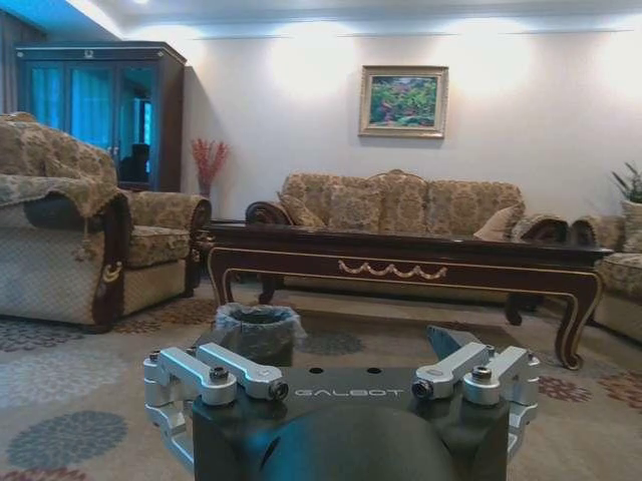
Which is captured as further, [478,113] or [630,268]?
[478,113]

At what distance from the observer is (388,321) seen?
2.26 metres

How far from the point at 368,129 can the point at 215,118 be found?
155.0cm

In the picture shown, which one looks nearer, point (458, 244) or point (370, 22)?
point (458, 244)

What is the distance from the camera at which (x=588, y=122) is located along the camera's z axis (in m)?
3.43

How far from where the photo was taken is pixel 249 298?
8.717 feet

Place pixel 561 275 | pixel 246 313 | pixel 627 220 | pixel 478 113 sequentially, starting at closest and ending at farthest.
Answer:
pixel 246 313
pixel 561 275
pixel 627 220
pixel 478 113

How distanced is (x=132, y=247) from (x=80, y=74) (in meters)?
2.84

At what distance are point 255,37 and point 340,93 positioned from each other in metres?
1.03

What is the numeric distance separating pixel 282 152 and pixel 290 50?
0.99 metres

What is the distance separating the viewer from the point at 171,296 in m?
2.34

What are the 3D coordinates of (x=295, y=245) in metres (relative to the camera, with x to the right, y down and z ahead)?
(-0.091, 0.008, 1.761)

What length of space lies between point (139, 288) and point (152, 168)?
6.641ft

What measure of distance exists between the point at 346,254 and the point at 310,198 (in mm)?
1870

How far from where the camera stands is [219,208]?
3985mm

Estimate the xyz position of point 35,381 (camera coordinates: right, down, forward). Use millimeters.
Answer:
(-905, 447, 1259)

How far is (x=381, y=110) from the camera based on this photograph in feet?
12.18

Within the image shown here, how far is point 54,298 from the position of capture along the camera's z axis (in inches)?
67.55

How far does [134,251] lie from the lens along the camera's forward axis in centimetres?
190.3

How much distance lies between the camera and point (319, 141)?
150.53 inches

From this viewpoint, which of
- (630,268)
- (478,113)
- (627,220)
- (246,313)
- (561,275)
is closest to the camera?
(246,313)

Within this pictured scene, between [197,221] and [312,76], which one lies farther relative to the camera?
[312,76]

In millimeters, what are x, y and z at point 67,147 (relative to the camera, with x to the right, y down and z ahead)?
(-1450, -559, 2280)
